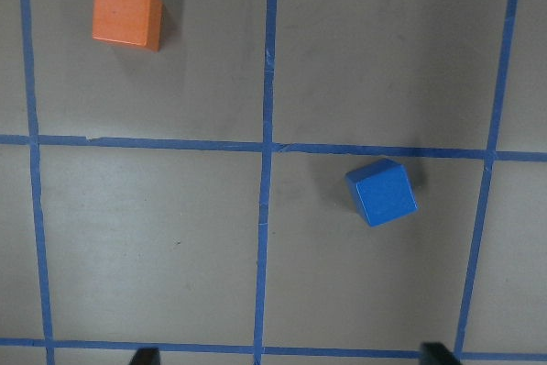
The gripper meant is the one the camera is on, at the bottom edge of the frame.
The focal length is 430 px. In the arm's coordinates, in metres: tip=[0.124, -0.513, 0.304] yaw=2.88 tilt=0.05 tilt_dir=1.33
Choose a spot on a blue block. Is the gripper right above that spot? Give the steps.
Blue block: pixel (378, 186)
Going straight down, the gripper lands at: (266, 209)
Offset right in the image ≈ 0.107 m
Offset up in the image ≈ 0.027 m
Image right, in the arm's axes = (cos(yaw), sin(yaw)) = (cos(2.88), sin(2.88)) = (-0.966, 0.259)
Image up, in the arm's axes = (-sin(yaw), cos(yaw)) = (-0.259, -0.966)
Move = offset right · image right + offset up · image up = 0.107 · (-0.966, 0.259) + 0.027 · (-0.259, -0.966) = (-0.110, 0.002) m
Target = tip + move = (0.124, -0.513) + (-0.110, 0.002) = (0.014, -0.511) m
Length of the move = √((-0.110)² + 0.002²) = 0.110 m
Lined up (within 0.02 m)? 0.110 ≥ 0.02, so no
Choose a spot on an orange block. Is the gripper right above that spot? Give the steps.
Orange block: pixel (126, 10)
Going straight down, the gripper lands at: (266, 209)
Offset right in the image ≈ -0.120 m
Offset up in the image ≈ 0.190 m
Image right, in the arm's axes = (cos(yaw), sin(yaw)) = (cos(2.88), sin(2.88)) = (-0.966, 0.259)
Image up, in the arm's axes = (-sin(yaw), cos(yaw)) = (-0.259, -0.966)
Move = offset right · image right + offset up · image up = -0.120 · (-0.966, 0.259) + 0.190 · (-0.259, -0.966) = (0.067, -0.215) m
Target = tip + move = (0.124, -0.513) + (0.067, -0.215) = (0.191, -0.728) m
Length of the move = √(0.067² + (-0.215)²) = 0.225 m
Lined up (within 0.02 m)? 0.225 ≥ 0.02, so no
